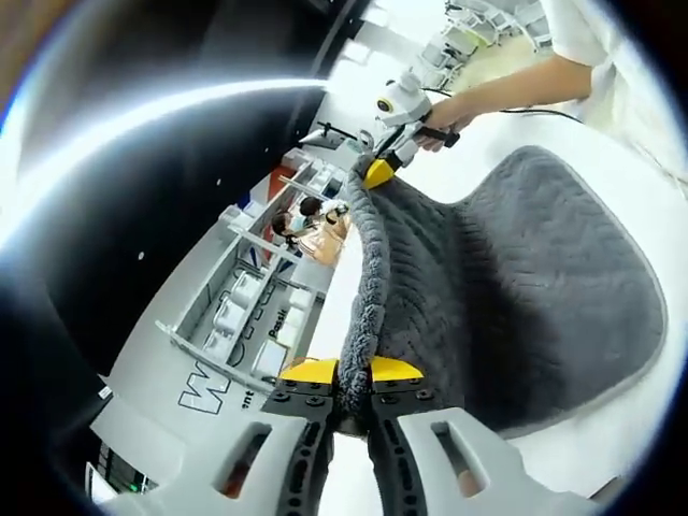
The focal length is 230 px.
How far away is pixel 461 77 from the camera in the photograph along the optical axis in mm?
2899

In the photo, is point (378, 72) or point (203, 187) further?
point (378, 72)

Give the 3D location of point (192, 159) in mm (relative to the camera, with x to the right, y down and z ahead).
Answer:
(-1839, -1164, 2040)

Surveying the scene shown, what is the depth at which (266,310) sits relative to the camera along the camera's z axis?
9.062 ft

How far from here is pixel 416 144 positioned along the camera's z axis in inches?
11.83

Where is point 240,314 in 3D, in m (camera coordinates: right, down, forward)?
(-1.048, 0.547, 1.982)

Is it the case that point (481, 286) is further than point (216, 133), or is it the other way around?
point (216, 133)

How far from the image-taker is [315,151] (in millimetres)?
5009

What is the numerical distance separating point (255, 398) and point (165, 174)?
259.9 cm

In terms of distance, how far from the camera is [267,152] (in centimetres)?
384.5

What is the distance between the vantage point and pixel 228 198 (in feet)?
10.841

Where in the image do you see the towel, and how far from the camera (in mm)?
[516, 280], 181 mm

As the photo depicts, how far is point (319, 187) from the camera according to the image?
154.74 inches

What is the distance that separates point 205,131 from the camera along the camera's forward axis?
1.980m

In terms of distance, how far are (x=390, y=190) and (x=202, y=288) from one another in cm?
230.8

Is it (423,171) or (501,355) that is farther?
(423,171)

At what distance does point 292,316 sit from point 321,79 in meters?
4.999

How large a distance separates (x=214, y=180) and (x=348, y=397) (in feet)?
11.284
